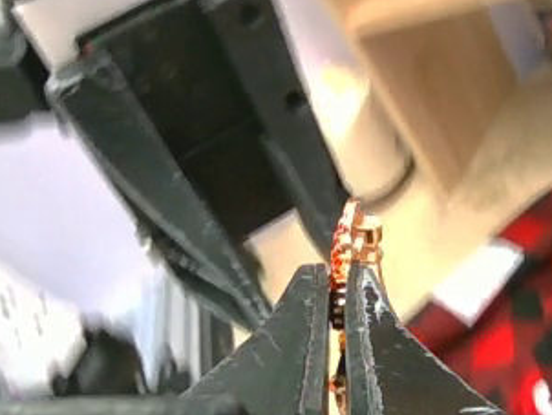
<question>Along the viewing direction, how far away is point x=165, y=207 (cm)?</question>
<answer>23.2</answer>
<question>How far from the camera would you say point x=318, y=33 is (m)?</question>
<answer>0.791</answer>
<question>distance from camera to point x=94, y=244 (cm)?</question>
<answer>89.6</answer>
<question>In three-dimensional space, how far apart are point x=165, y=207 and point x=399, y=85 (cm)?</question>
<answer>47.7</answer>
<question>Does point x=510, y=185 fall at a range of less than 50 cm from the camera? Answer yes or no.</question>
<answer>No.</answer>
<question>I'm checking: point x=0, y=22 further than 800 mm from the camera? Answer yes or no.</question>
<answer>No.</answer>
